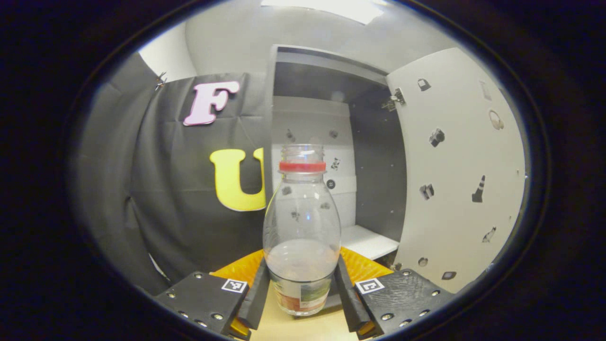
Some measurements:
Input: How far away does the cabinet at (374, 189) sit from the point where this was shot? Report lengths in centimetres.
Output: 50.7 cm
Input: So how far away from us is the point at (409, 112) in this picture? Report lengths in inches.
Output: 11.9 in
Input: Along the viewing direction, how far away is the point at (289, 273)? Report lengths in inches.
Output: 3.6 in
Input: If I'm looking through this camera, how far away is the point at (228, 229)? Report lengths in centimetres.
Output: 58.8 cm
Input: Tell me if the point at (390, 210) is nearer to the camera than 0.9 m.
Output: yes
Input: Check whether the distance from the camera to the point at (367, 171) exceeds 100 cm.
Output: no
